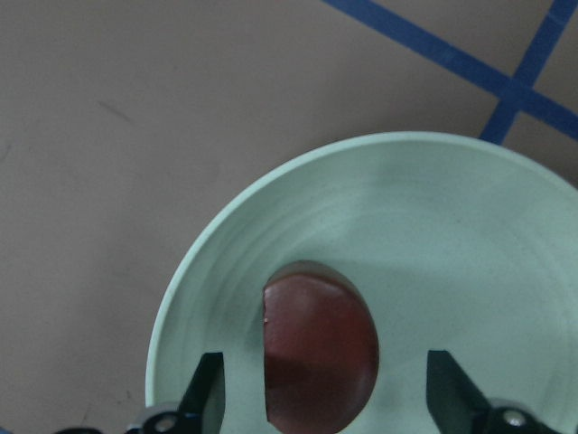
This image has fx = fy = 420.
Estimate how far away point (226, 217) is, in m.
0.153
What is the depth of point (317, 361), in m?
0.154
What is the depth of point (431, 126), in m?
0.177
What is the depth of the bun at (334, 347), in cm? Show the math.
Physical size ~ 4.2 cm
Opposite edges: (264, 349), (377, 346)
Size in the image = sqrt((377 - 264)**2 + (349 - 346)**2) = 113 px
Depth = focal length * physical size / size in the image = 420 * 4.2 / 113 = 15.6 cm
